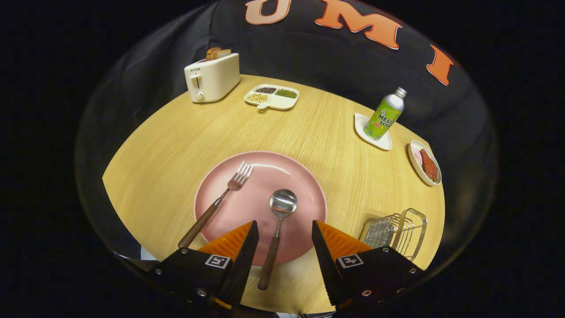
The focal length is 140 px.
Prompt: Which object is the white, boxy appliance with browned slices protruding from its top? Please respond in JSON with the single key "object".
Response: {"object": "toaster"}

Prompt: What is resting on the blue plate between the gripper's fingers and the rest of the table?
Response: The plate is pink; a fork and spoon.

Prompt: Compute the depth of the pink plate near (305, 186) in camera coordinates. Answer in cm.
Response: 25.1 centimetres

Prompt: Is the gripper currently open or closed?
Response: It is open.

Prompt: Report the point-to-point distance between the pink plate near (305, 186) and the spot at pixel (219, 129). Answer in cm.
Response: 26.1 centimetres

